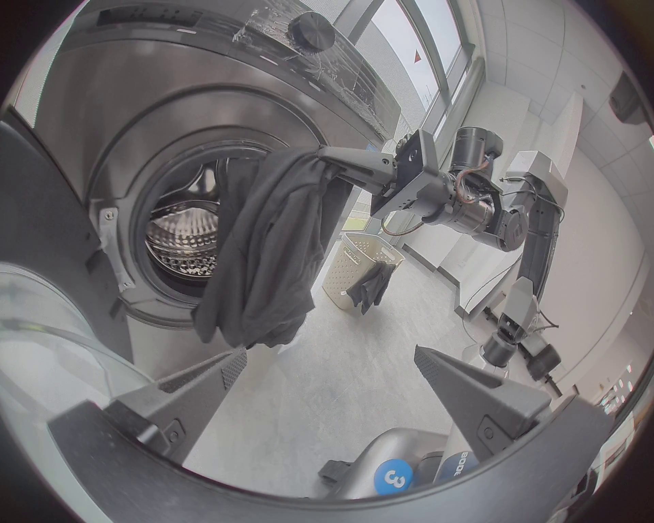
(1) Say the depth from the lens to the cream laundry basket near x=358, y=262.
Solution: 31.8 inches
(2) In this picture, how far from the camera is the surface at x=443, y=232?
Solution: 77.4 inches
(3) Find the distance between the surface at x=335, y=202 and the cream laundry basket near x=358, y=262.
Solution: 25.2 inches
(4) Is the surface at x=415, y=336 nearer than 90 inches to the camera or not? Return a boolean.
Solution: true
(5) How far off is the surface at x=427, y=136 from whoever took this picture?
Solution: 4.7 inches
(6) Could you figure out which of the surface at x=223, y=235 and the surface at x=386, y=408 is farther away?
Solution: the surface at x=386, y=408
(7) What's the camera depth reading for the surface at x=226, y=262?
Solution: 6.2 inches
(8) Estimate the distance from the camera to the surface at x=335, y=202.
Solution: 7.4 inches
